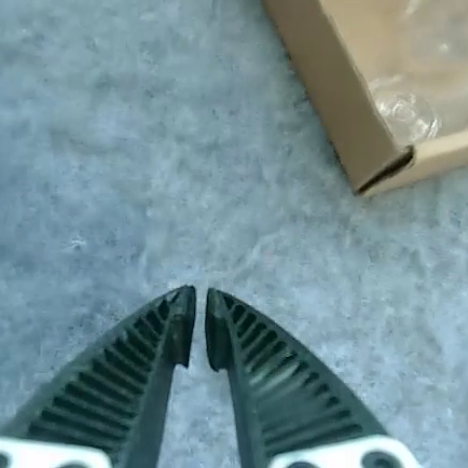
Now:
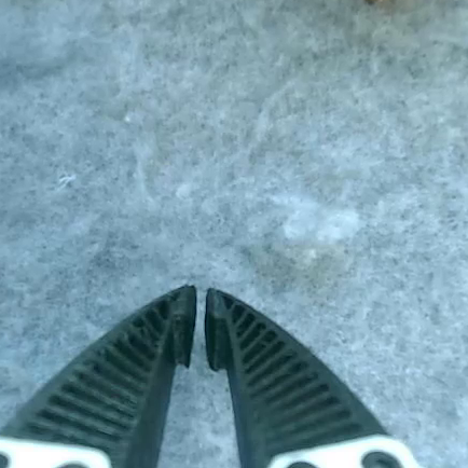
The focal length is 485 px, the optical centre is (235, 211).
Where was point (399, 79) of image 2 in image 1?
[361, 258]
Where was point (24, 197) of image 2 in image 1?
[34, 246]
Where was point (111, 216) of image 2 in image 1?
[105, 287]
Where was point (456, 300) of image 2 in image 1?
hidden
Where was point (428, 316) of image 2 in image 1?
hidden
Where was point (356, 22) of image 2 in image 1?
[341, 204]
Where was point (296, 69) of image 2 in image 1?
[289, 223]
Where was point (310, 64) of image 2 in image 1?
[300, 223]
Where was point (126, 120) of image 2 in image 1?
[147, 214]
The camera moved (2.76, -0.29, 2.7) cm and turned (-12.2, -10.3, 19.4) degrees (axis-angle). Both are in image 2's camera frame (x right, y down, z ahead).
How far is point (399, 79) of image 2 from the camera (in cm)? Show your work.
In image 1: (361, 258)
Lens distortion: small
With the camera's turn undone = (361, 258) rotated by (12.2, 10.3, -19.4) degrees = (452, 92)
Disparity in x = 452 - 399 = 53 px
Pixels from centre = 452 - 235 = 217 px
Depth = (focal length × move right - pixels from centre × move ahead) / disparity = (485 × 2.76 - 217 × 2.7) / 53 = (1338.6 - 585.9) / 53 = 752.7 / 53 = 14.2 cm
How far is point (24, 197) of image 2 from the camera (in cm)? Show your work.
In image 1: (34, 246)
Lens distortion: small
With the camera's turn undone = (34, 246) rotated by (12.2, 10.3, -19.4) degrees = (134, 192)
Disparity in x = 134 - 24 = 110 px
Pixels from centre = 134 - 235 = -101 px
Depth = (focal length × move right - pixels from centre × move ahead) / disparity = (485 × 2.76 - (-101) × 2.7) / 110 = (1338.6 - (-272.7)) / 110 = 1611.3 / 110 = 14.6 cm
